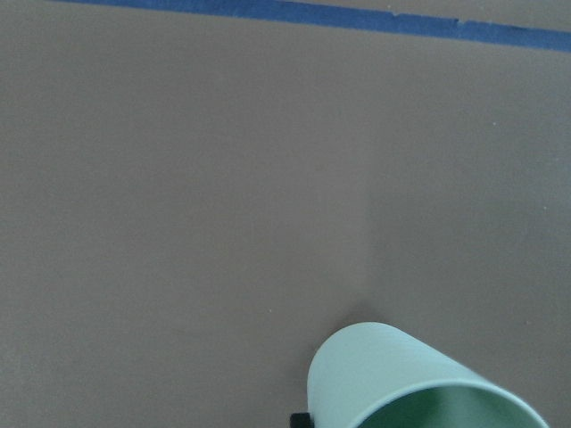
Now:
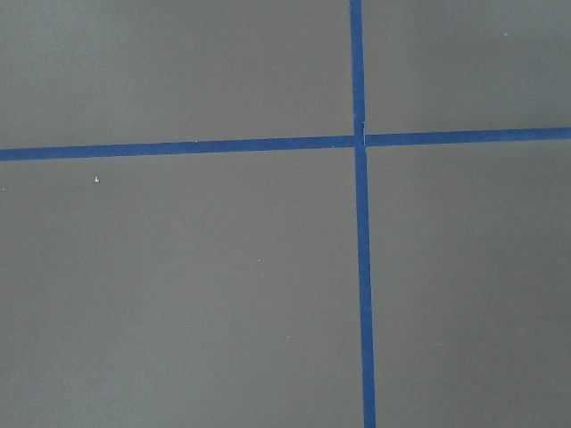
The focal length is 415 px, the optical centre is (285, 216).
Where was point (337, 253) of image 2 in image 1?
out of view
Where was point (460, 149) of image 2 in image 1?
[66, 13]
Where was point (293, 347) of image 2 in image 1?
out of view
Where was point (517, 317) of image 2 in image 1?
[149, 327]
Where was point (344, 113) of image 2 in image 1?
out of view
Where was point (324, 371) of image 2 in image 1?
out of view
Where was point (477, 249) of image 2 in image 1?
[85, 200]
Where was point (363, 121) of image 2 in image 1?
out of view
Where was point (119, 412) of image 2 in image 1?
out of view
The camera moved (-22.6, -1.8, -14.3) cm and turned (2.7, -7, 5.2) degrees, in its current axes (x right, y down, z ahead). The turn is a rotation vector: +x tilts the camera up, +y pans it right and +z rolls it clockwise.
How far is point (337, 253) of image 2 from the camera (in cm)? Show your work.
In image 1: out of view, so can't triangulate
Depth by eye ≈ 34.6 cm
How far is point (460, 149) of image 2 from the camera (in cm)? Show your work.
In image 1: (66, 13)
Lens distortion: small
Corrected for the turn = (66, 13) rotated by (-2.7, 7, -5.2) degrees = (116, 64)
Parallax in x = 116 − 460 = -344 px
Pixels from centre = 116 − 285 = -169 px
Depth = (focal length × move right − pixels from centre × move ahead) / parallax = (415 × (-22.6) − (-169) × (-14.3)) / (-344) = (-9379 − 2416.7) / (-344) = -11795.7 / (-344) = 34.3 cm
